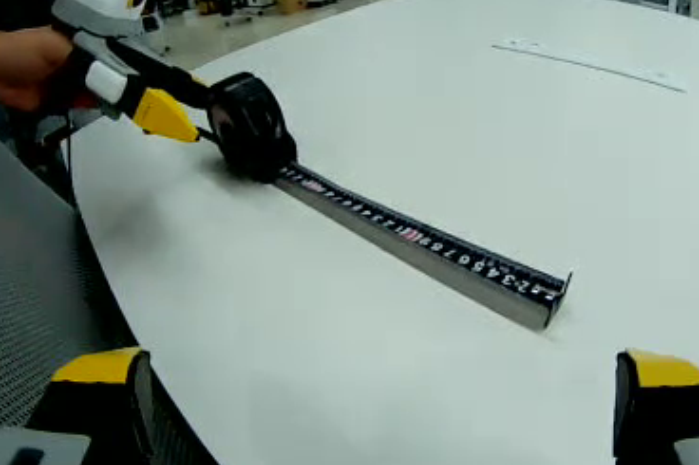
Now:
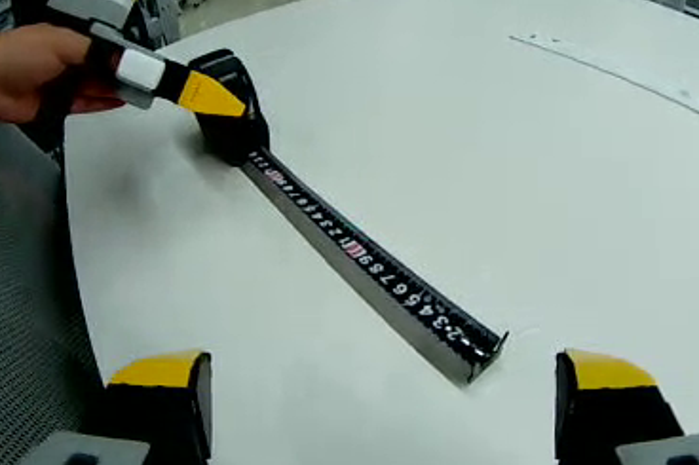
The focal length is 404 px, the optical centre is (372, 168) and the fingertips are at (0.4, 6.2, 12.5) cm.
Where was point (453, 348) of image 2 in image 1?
[527, 297]
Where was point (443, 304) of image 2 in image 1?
[506, 265]
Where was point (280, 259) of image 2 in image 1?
[337, 257]
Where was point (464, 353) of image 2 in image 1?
[538, 300]
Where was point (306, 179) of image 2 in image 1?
[342, 184]
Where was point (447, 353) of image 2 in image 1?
[523, 303]
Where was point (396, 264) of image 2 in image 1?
[453, 240]
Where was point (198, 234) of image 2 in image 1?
[246, 248]
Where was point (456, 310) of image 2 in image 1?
[518, 266]
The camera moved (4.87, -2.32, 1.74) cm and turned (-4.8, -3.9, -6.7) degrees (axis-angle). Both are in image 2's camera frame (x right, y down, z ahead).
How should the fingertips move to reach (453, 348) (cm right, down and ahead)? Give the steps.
In image 1: (527, 297)
Lens distortion: too large to triangulate
Depth by eye ≈ 17.5 cm
Right of the camera ≈ 3.8 cm
Down from the camera ≈ 8.5 cm
From the fingertips = (right, down, depth) − fingertips = (3.8, 8.5, 17.5) − (0.4, 6.2, 12.5) = (3.4, 2.3, 5.0) cm
Between the fingers? no
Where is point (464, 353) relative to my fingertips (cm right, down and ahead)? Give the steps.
In image 1: (538, 300)
Lens distortion: too large to triangulate
Depth by eye ≈ 17.2 cm
Right of the camera ≈ 4.3 cm
Down from the camera ≈ 8.7 cm
From the fingertips = (right, down, depth) − fingertips = (4.3, 8.7, 17.2) − (0.4, 6.2, 12.5) = (3.9, 2.5, 4.7) cm
Between the fingers? no
